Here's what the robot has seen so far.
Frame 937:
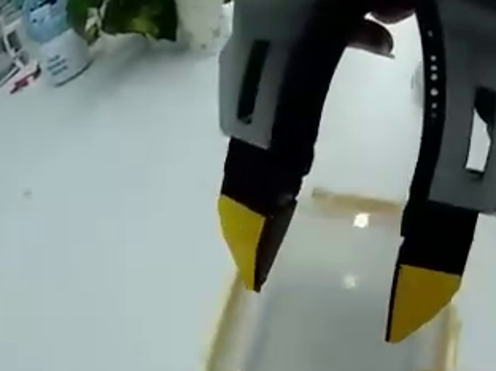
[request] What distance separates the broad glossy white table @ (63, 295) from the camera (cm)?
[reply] Approximately 26.8 cm.
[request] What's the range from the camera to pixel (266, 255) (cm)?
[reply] Approximately 13.8 cm.
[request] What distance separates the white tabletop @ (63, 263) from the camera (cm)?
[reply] Approximately 29.2 cm.
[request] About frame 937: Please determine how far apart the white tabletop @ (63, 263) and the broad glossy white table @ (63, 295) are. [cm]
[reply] Approximately 3.5 cm.
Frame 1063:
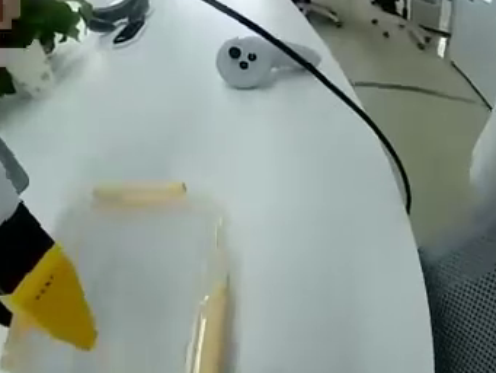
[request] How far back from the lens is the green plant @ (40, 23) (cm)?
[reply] Approximately 39.8 cm.
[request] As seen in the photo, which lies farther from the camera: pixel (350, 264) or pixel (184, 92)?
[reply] Pixel (184, 92).
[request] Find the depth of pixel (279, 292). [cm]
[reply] Approximately 20.7 cm.
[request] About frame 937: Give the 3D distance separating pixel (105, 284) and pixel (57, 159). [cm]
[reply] Approximately 23.7 cm.
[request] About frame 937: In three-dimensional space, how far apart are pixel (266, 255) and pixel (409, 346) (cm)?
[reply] Approximately 13.3 cm.
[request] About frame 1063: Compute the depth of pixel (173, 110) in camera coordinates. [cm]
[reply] Approximately 35.6 cm.
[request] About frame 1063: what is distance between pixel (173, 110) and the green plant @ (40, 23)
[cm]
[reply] Approximately 33.3 cm.
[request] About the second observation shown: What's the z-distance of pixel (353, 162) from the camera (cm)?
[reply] Approximately 28.5 cm.
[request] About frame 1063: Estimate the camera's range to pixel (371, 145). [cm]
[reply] Approximately 30.1 cm.
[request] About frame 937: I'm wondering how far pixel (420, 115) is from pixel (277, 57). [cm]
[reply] Approximately 30.9 cm.
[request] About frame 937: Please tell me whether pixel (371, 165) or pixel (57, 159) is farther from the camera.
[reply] Pixel (57, 159).
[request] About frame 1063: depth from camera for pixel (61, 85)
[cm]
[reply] Approximately 46.6 cm.
